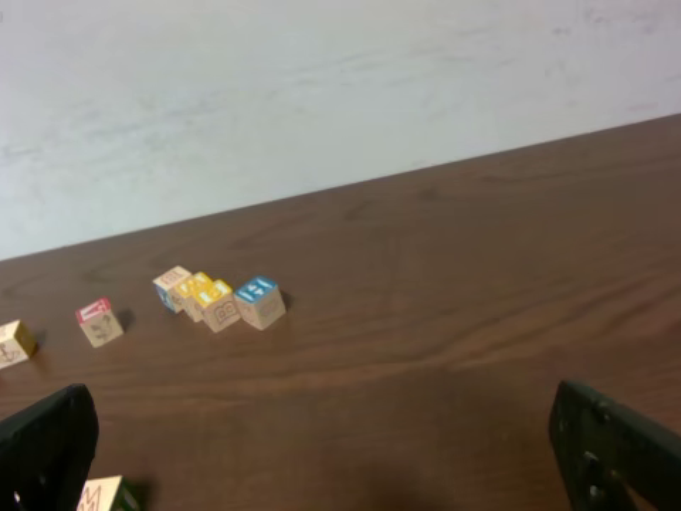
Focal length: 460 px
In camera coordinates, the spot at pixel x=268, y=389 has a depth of 0.33 m.
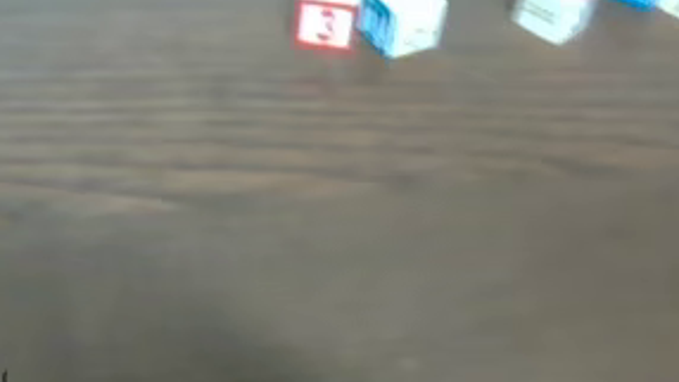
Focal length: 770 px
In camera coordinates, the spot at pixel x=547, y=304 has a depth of 0.30 m.
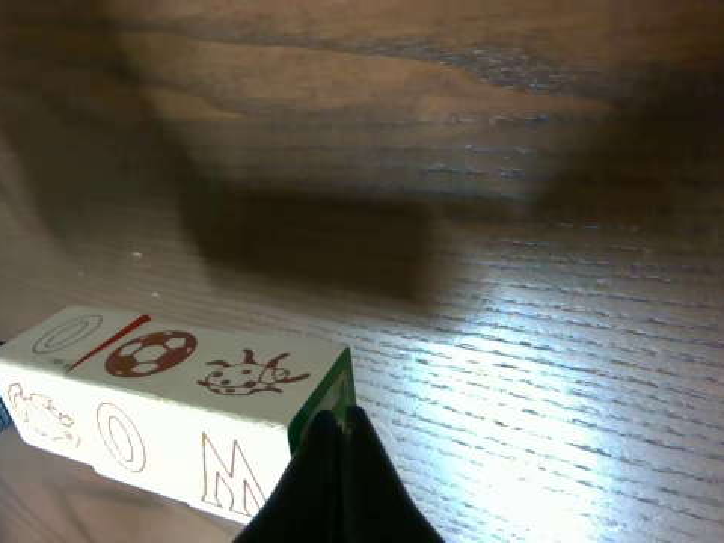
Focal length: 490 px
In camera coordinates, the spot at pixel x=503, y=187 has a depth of 0.12 m.
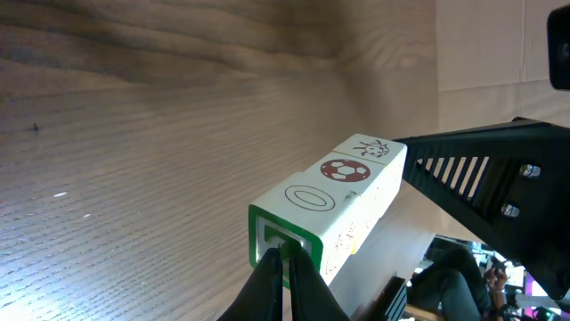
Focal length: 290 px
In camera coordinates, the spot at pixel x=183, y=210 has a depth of 0.21 m.
